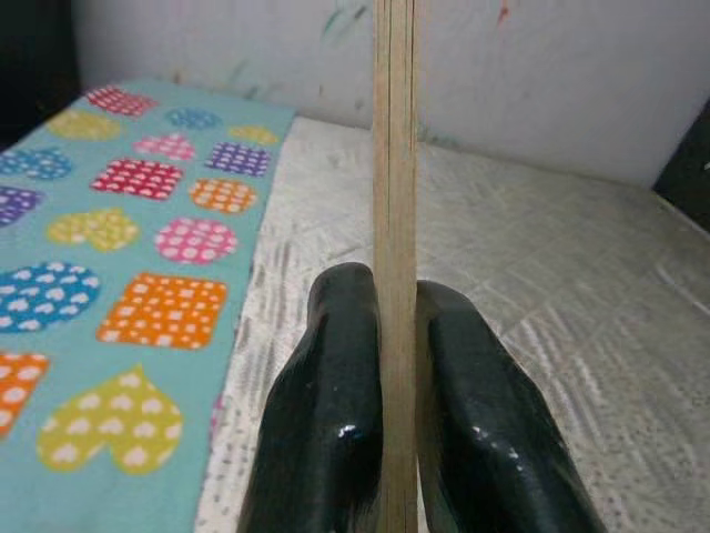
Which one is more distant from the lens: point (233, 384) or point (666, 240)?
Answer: Point (666, 240)
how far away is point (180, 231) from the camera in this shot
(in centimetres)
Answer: ~73.9 centimetres
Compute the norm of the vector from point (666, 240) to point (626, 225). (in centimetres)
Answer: ~10.6 centimetres
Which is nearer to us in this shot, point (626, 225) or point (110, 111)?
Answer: Point (110, 111)
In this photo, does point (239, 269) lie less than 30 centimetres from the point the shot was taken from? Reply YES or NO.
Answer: NO
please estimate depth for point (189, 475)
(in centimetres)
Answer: ~42.7 centimetres
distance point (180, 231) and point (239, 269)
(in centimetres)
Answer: ~13.4 centimetres
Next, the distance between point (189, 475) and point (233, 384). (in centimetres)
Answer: ~11.5 centimetres
